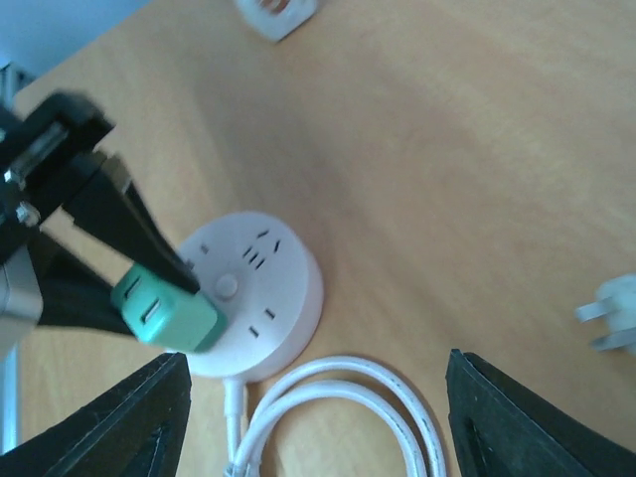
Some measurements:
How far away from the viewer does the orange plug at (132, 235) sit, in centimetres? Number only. Not in the image.
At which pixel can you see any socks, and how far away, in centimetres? Can't see any socks.
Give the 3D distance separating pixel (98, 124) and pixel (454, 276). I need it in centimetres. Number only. 19
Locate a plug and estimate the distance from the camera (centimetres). (164, 318), 18 centimeters
